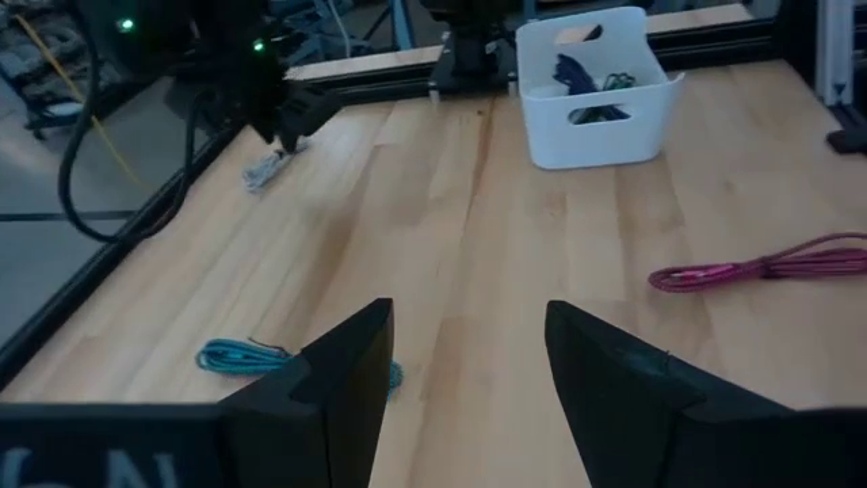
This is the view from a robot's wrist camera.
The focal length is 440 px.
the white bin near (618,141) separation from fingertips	362 mm
